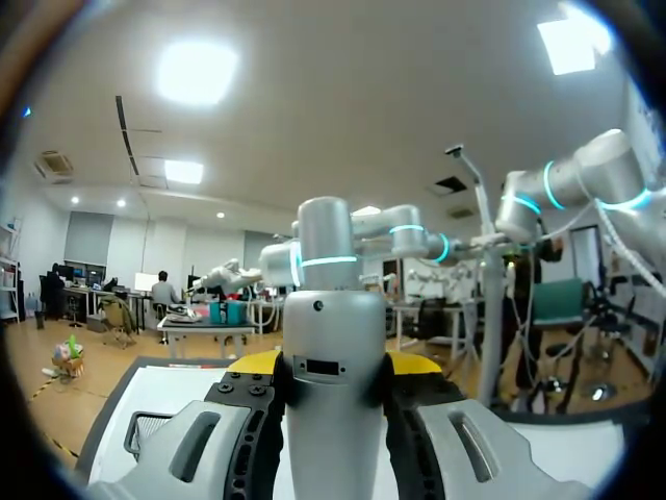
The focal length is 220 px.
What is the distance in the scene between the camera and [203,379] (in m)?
0.435

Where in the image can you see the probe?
(334, 376)

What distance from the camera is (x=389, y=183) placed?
10.553ft

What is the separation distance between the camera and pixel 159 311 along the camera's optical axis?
2.764 metres

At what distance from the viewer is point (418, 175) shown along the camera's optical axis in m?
2.879

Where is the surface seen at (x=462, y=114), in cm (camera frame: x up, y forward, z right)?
(141.0, 156.4, 121.6)

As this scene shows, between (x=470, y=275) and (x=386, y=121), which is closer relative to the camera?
(x=386, y=121)

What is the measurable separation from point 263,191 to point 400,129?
2.390 metres

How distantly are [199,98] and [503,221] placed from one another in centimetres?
227.5

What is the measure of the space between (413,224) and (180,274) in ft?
15.421

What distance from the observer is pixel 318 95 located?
1559mm

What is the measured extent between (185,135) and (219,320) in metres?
2.065

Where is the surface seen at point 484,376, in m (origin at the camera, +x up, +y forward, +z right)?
(-0.593, 0.806, 0.730)

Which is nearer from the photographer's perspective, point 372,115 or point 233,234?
point 372,115

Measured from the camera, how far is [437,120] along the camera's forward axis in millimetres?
1738

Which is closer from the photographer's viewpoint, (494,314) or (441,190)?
(494,314)

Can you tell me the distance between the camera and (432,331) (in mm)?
2665

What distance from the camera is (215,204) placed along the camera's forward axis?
11.627 ft
